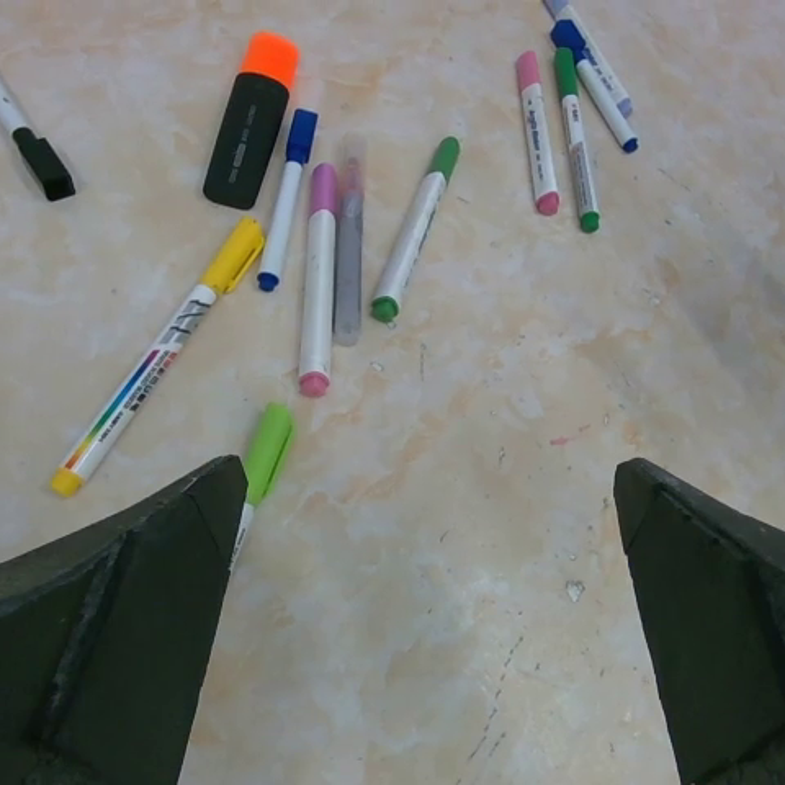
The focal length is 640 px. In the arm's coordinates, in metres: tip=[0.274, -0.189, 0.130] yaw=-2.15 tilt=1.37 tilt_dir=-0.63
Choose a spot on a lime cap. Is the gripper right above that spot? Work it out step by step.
Lime cap: pixel (270, 445)
Where the gripper would land: (359, 579)
Offset right in the image ≈ -0.040 m
Offset up in the image ≈ 0.046 m
Image right, in the arm's axes = (cos(yaw), sin(yaw)) = (cos(-2.15), sin(-2.15)) = (-0.547, -0.837)
Image up, in the arm's axes = (-sin(yaw), cos(yaw)) = (0.837, -0.547)
Move = offset right × image right + offset up × image up = -0.040 × (-0.547, -0.837) + 0.046 × (0.837, -0.547) = (0.060, 0.008) m
Target = tip + move = (0.274, -0.189) + (0.060, 0.008) = (0.334, -0.181) m
Length of the move = √(0.060² + 0.008²) = 0.061 m
Lined up (within 0.02 m)? 0.061 ≥ 0.02, so no
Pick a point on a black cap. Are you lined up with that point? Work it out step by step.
Black cap: pixel (46, 165)
Where the gripper would land: (359, 579)
Offset right in the image ≈ -0.148 m
Offset up in the image ≈ 0.158 m
Image right, in the arm's axes = (cos(yaw), sin(yaw)) = (cos(-2.15), sin(-2.15)) = (-0.547, -0.837)
Image up, in the arm's axes = (-sin(yaw), cos(yaw)) = (0.837, -0.547)
Move = offset right × image right + offset up × image up = -0.148 × (-0.547, -0.837) + 0.158 × (0.837, -0.547) = (0.213, 0.037) m
Target = tip + move = (0.274, -0.189) + (0.213, 0.037) = (0.487, -0.152) m
Length of the move = √(0.213² + 0.037²) = 0.216 m
Lined up (within 0.02 m)? 0.216 ≥ 0.02, so no
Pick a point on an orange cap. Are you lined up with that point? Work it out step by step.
Orange cap: pixel (273, 54)
Where the gripper would land: (359, 579)
Offset right in the image ≈ -0.065 m
Offset up in the image ≈ 0.254 m
Image right, in the arm's axes = (cos(yaw), sin(yaw)) = (cos(-2.15), sin(-2.15)) = (-0.547, -0.837)
Image up, in the arm's axes = (-sin(yaw), cos(yaw)) = (0.837, -0.547)
Move = offset right × image right + offset up × image up = -0.065 × (-0.547, -0.837) + 0.254 × (0.837, -0.547) = (0.248, -0.085) m
Target = tip + move = (0.274, -0.189) + (0.248, -0.085) = (0.522, -0.274) m
Length of the move = √(0.248² + (-0.085)²) = 0.262 m
Lined up (within 0.02 m)? 0.262 ≥ 0.02, so no
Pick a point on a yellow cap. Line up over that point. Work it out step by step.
Yellow cap: pixel (239, 252)
Where the gripper would land: (359, 579)
Offset right in the image ≈ -0.065 m
Offset up in the image ≈ 0.133 m
Image right, in the arm's axes = (cos(yaw), sin(yaw)) = (cos(-2.15), sin(-2.15)) = (-0.547, -0.837)
Image up, in the arm's axes = (-sin(yaw), cos(yaw)) = (0.837, -0.547)
Move = offset right × image right + offset up × image up = -0.065 × (-0.547, -0.837) + 0.133 × (0.837, -0.547) = (0.147, -0.018) m
Target = tip + move = (0.274, -0.189) + (0.147, -0.018) = (0.421, -0.207) m
Length of the move = √(0.147² + (-0.018)²) = 0.148 m
Lined up to begin with (within 0.02 m)? 0.148 ≥ 0.02, so no
